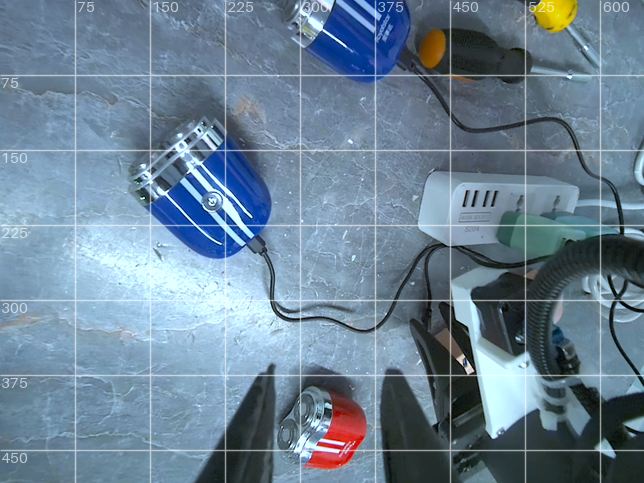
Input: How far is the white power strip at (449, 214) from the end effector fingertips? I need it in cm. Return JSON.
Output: {"result_cm": 19.7}
